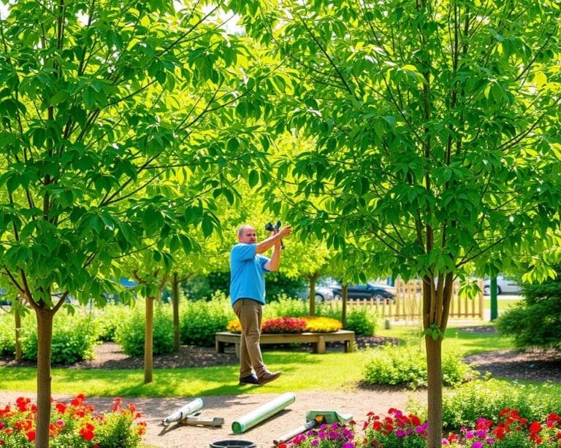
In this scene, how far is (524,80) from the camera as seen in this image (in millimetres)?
6504

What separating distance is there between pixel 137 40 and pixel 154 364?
33.7 ft

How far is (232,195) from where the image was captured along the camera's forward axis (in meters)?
5.46

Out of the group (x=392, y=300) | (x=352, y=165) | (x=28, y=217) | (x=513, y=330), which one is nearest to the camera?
(x=28, y=217)

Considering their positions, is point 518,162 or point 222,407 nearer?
point 518,162

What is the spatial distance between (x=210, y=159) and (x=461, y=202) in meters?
1.72

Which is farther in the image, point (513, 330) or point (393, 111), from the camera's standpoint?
point (513, 330)

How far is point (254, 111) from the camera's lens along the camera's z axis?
5.80 meters

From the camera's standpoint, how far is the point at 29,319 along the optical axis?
1546cm

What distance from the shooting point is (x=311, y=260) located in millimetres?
16453

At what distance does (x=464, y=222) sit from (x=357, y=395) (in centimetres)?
620

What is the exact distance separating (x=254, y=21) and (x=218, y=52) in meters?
1.14

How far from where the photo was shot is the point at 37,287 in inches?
217

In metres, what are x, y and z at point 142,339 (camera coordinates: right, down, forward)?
(-2.71, 2.26, 15.73)

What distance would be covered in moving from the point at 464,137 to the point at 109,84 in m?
2.68

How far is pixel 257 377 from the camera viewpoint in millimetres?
10430

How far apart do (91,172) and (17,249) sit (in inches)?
26.4

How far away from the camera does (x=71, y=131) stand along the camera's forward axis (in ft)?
18.9

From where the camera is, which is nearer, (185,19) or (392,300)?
(185,19)

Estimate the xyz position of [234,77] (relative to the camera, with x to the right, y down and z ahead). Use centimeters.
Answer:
(-34, -109, 597)

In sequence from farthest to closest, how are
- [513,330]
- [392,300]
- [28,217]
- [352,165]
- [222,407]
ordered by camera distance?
[392,300] → [513,330] → [222,407] → [352,165] → [28,217]

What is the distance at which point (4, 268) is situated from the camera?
5.79m

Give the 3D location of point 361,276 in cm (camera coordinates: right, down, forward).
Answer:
(66, 42, 650)
